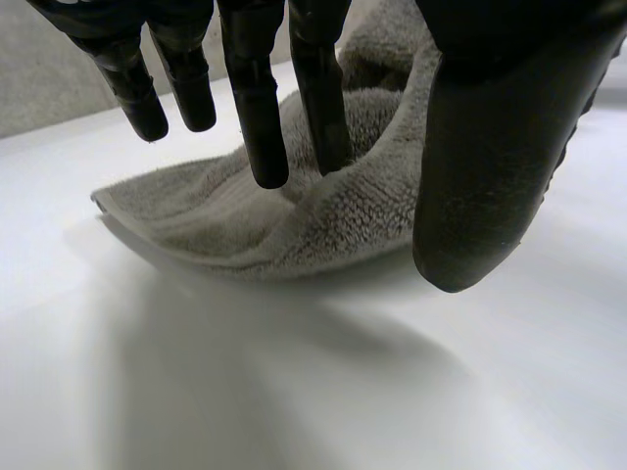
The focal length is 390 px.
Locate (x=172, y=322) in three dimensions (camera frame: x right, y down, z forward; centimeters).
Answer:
(-7.5, 4.5, 20.3)

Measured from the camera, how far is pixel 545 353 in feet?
0.574

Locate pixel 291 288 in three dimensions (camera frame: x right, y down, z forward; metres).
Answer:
(-0.013, 0.028, 0.218)

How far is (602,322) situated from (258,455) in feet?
0.564

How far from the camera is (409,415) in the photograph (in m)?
0.155

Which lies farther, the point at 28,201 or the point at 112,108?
the point at 112,108

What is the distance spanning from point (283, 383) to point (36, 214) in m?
0.268

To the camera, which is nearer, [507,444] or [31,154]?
[507,444]

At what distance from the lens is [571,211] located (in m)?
0.262

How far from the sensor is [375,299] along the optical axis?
208mm

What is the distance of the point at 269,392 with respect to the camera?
0.166 m

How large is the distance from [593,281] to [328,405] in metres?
0.161

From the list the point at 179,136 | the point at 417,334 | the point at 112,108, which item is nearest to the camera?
the point at 417,334

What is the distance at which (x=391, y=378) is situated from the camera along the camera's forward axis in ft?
0.555

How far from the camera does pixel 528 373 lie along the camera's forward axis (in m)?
0.168

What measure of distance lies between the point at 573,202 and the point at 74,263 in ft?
1.127

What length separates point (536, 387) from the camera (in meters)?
0.161
